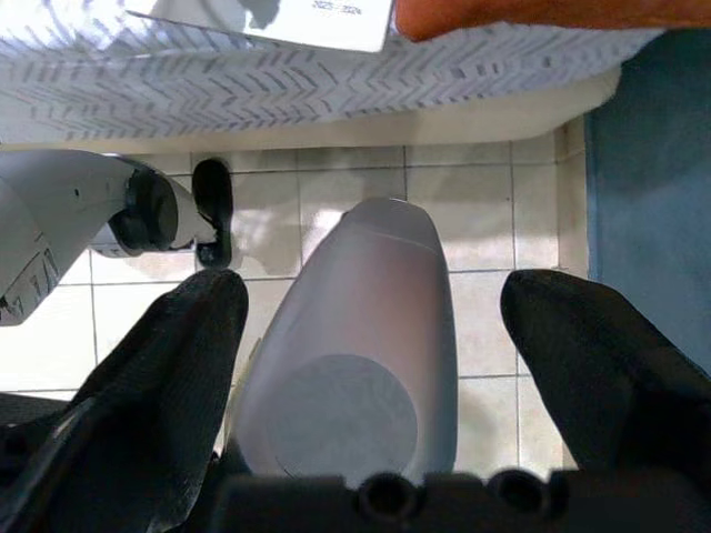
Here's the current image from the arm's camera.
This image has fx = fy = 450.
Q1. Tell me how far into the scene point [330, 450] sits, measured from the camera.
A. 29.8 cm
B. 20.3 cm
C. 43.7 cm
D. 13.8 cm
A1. D.

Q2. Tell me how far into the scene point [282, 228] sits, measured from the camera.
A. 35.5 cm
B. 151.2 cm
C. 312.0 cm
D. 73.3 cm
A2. D.

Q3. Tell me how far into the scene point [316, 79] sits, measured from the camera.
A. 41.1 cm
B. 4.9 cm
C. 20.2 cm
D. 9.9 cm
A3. A.

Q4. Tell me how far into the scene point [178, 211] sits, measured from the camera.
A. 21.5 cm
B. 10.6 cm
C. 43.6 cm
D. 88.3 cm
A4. C.

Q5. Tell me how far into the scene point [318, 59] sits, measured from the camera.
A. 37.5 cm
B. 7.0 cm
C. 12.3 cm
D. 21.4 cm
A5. A.

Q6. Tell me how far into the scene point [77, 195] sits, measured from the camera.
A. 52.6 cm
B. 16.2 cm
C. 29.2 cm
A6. C.

